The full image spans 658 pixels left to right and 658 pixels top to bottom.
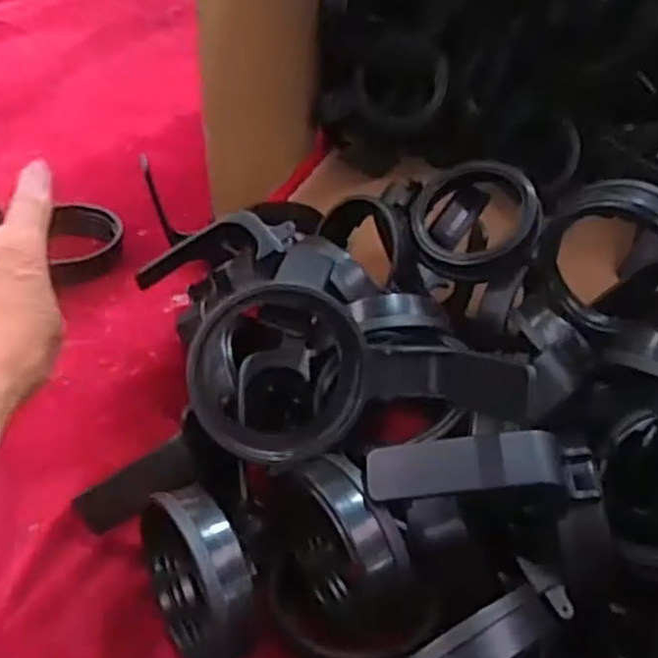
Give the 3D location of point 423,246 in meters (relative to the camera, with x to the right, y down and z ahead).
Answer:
(0.054, -0.046, 0.434)

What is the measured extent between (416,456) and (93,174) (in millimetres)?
434

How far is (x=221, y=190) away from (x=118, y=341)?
0.414 ft

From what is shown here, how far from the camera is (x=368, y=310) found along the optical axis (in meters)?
0.36

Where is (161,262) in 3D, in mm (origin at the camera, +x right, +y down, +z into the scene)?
(-87, -34, 404)

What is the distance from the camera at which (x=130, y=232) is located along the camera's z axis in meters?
0.56

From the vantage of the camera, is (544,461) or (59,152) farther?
(59,152)

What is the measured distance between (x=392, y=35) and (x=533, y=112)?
12.0 cm

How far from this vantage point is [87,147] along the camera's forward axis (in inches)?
25.71

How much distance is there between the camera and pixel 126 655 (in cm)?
30.7

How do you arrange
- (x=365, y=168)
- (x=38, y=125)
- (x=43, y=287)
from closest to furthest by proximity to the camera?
(x=43, y=287)
(x=365, y=168)
(x=38, y=125)

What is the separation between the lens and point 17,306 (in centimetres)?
33.0

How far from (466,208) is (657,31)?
7.62 inches

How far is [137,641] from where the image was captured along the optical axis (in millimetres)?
312

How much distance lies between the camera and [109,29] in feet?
2.83

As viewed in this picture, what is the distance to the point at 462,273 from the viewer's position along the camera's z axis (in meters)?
0.43

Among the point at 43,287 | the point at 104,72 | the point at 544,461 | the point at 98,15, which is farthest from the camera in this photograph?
the point at 98,15

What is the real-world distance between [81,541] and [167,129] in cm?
44.2

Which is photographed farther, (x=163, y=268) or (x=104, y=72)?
(x=104, y=72)

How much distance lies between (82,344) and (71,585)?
167 mm

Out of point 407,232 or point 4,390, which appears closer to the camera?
point 4,390

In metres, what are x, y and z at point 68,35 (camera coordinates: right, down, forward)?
(-0.282, -0.317, 0.849)

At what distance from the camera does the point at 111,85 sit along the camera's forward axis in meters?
0.76
